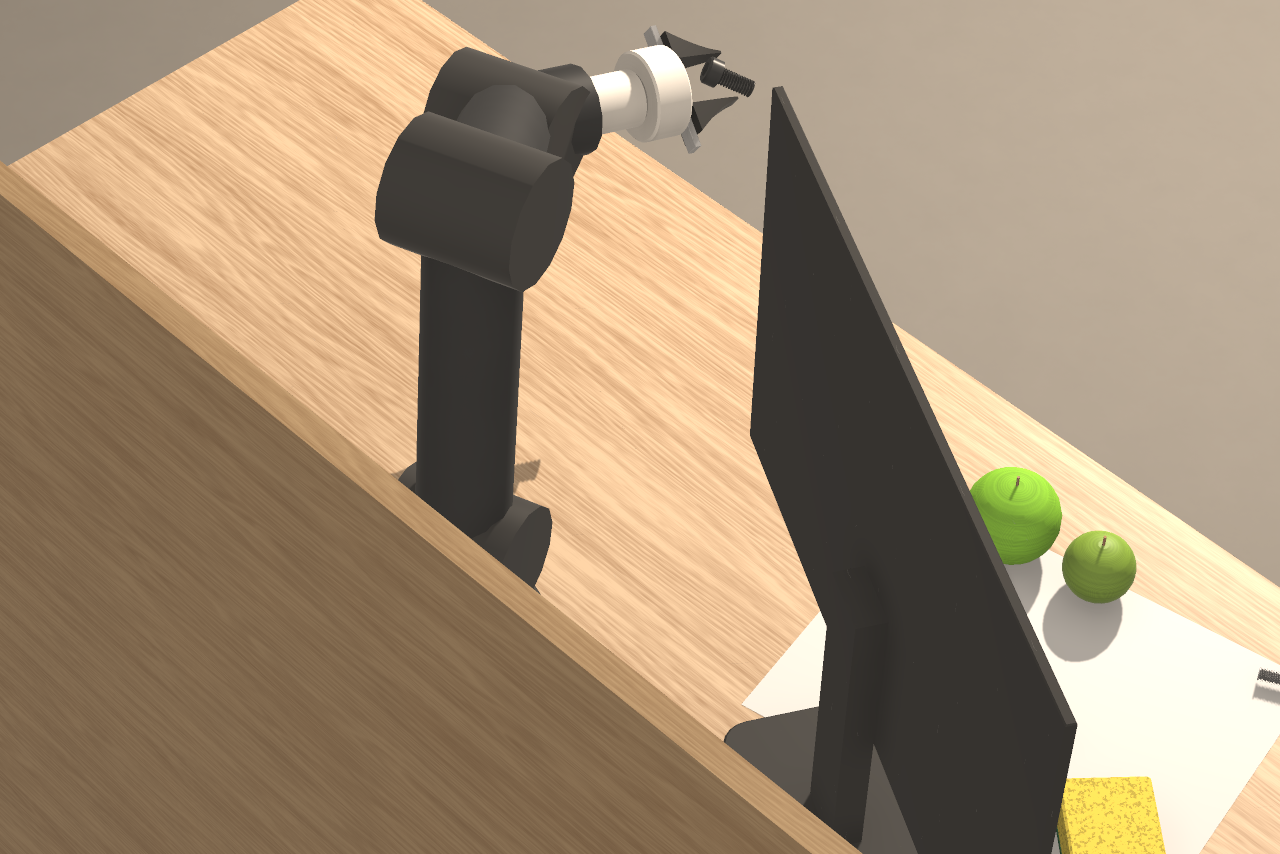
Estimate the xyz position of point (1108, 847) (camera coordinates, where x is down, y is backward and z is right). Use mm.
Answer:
(325, -2301, 362)

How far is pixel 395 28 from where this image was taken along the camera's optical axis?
3023 millimetres

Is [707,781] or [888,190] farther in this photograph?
[888,190]

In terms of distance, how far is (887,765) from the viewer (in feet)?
7.285

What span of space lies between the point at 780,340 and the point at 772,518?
310 millimetres

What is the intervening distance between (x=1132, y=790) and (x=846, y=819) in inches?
9.03

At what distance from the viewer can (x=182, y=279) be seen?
2769mm

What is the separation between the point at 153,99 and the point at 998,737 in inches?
52.90

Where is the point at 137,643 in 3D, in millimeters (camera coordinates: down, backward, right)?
(162, -2238, -377)

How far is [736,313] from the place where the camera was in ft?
9.024

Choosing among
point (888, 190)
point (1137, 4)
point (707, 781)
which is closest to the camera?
point (707, 781)

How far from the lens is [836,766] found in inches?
89.15

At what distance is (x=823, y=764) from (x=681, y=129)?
1.919 feet

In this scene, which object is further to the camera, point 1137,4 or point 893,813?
point 1137,4

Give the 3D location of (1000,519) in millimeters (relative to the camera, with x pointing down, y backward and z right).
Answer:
(77, -2495, 302)

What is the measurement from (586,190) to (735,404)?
1.027 feet

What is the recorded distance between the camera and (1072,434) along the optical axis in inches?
140.93

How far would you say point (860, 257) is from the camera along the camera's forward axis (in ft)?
6.783

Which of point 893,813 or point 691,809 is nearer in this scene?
point 691,809

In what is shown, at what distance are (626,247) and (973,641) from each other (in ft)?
3.099

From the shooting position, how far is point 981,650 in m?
1.932

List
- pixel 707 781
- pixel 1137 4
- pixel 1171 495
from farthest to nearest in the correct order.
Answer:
pixel 1137 4
pixel 1171 495
pixel 707 781

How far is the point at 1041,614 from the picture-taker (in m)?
2.510
